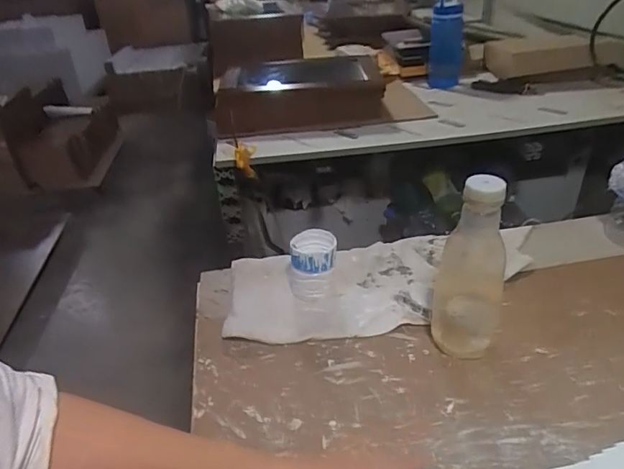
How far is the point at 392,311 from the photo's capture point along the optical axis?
676mm

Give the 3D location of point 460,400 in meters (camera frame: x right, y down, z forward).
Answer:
(0.168, 0.188, 0.546)

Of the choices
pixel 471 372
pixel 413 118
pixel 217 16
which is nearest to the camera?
pixel 471 372

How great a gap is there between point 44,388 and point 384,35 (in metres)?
2.20

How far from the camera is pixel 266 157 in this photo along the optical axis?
129.2 cm

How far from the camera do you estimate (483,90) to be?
5.667 ft

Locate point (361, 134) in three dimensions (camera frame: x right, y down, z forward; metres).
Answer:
(0.149, -0.303, 1.456)

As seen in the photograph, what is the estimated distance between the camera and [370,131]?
143.9 centimetres

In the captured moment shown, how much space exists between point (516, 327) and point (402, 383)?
18.1cm

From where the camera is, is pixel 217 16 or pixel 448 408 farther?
pixel 217 16

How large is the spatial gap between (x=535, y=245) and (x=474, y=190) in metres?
0.38

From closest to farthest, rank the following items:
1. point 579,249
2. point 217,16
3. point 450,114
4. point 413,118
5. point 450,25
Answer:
point 579,249 < point 413,118 < point 450,114 < point 450,25 < point 217,16

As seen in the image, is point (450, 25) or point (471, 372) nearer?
point (471, 372)

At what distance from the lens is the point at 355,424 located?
0.53 m

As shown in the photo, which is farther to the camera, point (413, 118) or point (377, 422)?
point (413, 118)

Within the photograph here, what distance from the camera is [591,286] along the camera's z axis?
694mm

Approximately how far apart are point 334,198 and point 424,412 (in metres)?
1.37

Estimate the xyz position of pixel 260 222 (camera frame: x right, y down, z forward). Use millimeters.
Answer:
(-185, -43, 1730)

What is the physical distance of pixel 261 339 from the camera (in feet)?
2.12

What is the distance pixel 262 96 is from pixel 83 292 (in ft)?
5.23

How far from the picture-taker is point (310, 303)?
70.3cm

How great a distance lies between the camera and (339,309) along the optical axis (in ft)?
2.25

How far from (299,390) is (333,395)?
41 millimetres
